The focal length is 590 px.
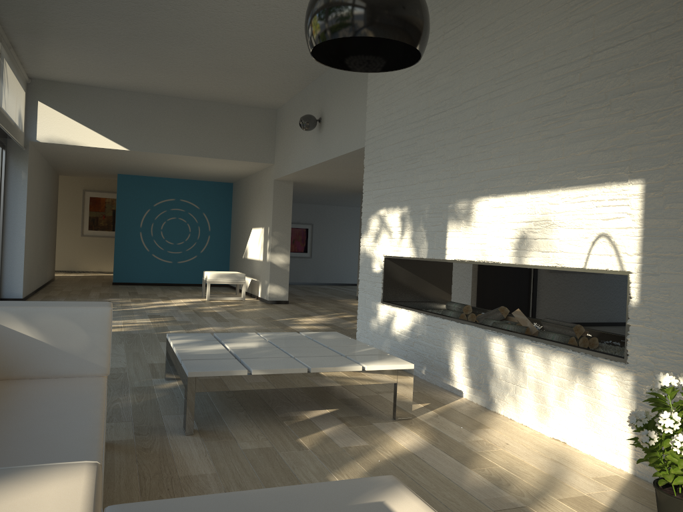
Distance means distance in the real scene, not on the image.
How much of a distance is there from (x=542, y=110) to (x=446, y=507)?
2117 mm

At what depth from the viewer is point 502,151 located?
140 inches

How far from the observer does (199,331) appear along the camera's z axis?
20.3 feet

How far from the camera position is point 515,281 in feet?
25.3

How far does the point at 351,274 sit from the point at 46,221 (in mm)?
6992

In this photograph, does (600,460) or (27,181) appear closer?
(600,460)

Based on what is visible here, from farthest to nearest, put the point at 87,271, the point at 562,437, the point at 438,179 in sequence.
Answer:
the point at 87,271
the point at 438,179
the point at 562,437

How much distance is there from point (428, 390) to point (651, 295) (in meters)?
1.80

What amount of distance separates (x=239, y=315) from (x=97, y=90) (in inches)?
150

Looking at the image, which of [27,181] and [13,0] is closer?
[13,0]

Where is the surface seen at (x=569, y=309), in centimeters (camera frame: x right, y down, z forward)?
(309, 82, 801)

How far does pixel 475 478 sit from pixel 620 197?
55.3 inches

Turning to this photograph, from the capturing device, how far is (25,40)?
255 inches

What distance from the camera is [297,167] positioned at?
26.6ft

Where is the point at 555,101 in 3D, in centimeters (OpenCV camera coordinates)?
(114, -78, 314)

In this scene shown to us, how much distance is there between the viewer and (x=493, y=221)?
3.58 m

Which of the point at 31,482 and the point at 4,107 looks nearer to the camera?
the point at 31,482

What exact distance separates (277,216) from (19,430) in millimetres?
7684

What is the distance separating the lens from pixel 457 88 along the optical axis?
13.3 feet

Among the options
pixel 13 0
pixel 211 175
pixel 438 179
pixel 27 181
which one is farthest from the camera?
pixel 211 175

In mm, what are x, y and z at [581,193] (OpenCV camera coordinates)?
(1186, -273, 2916)

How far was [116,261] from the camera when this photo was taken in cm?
1168

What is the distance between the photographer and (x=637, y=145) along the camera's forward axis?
2633mm
